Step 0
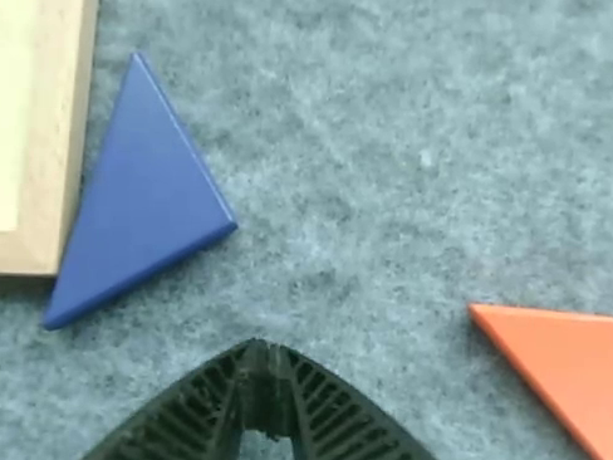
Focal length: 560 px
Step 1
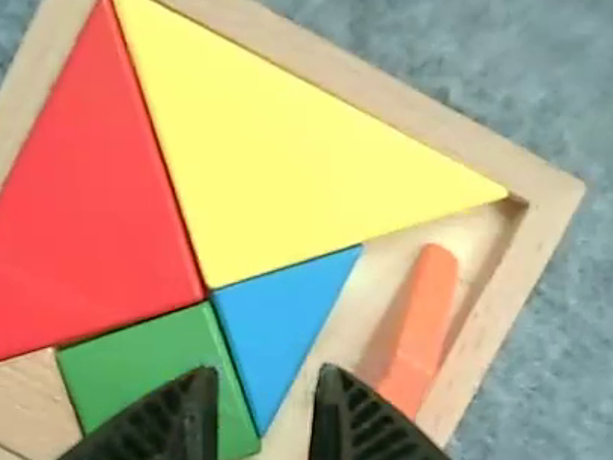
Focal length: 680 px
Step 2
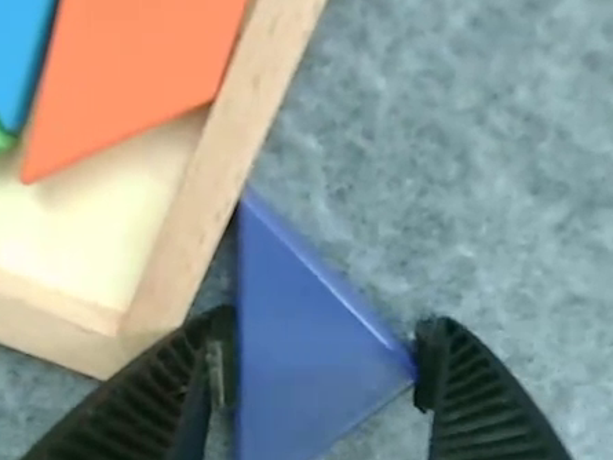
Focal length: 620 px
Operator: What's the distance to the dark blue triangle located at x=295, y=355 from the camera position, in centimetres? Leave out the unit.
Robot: 11.0
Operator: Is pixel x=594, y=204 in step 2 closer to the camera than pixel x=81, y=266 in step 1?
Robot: Yep.
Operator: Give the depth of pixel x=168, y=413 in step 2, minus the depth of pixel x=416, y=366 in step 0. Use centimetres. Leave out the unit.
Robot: -3.7
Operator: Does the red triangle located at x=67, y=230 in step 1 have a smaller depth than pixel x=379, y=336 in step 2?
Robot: Nope.
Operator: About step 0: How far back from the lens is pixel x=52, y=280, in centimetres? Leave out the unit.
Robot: 13.2
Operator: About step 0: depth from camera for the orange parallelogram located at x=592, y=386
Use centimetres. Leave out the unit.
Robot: 12.2
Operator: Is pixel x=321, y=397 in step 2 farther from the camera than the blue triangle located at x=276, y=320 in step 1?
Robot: Nope.
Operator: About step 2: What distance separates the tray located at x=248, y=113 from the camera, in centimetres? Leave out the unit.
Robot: 9.8
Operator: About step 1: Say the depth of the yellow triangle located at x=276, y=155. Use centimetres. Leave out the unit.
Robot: 14.7
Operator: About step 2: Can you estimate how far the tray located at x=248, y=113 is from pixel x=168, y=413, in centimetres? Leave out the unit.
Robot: 4.8
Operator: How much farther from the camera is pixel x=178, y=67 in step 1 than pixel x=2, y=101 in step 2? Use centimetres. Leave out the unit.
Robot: 5.2
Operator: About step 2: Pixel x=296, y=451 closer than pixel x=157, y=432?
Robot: Nope.
